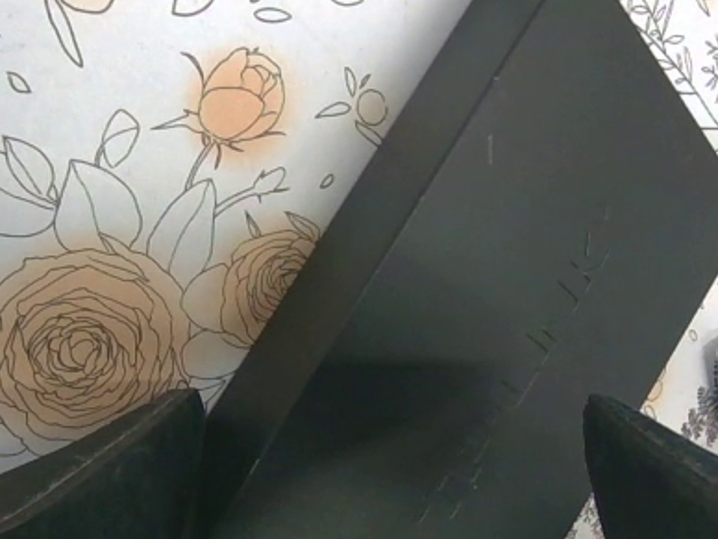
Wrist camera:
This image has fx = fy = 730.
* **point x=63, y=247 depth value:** 13 cm.
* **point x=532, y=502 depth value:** 17 cm.
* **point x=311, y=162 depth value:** 15 cm.
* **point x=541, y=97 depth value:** 15 cm.
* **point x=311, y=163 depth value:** 16 cm.
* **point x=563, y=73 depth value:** 15 cm.
